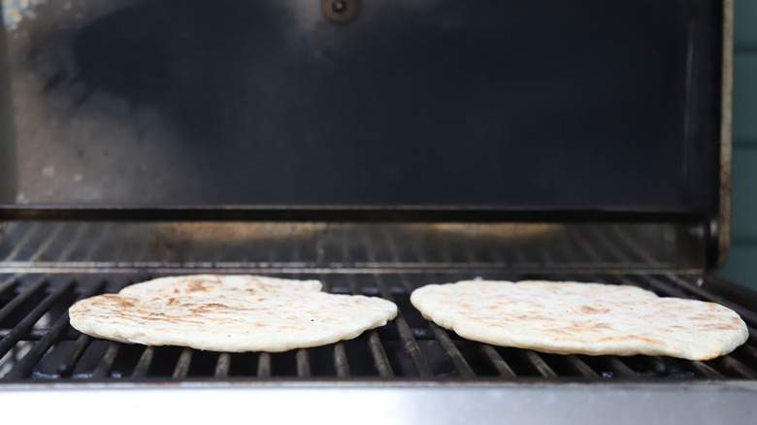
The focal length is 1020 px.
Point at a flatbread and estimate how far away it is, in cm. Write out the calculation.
Location: (582, 318)
Opposite edges: (411, 301), (745, 333)
Size in pixels = sqrt((745 - 411)^2 + (333 - 301)^2) = 336 px
Real size ≈ 23.9 cm
Depth = focal length * real size / size in pixels = 1020 * 23.9 / 336 = 72.6 cm
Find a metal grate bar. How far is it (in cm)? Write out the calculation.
Location: (405, 333)
Opposite edges: (377, 275), (426, 375)
Size in pixels = sqrt((426 - 377)^2 + (375 - 275)^2) = 111 px
Real size ≈ 7.4 cm
Depth = focal length * real size / size in pixels = 1020 * 7.4 / 111 = 68.0 cm
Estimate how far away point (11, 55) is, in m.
0.872
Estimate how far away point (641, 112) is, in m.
0.913
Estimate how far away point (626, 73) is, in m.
0.909
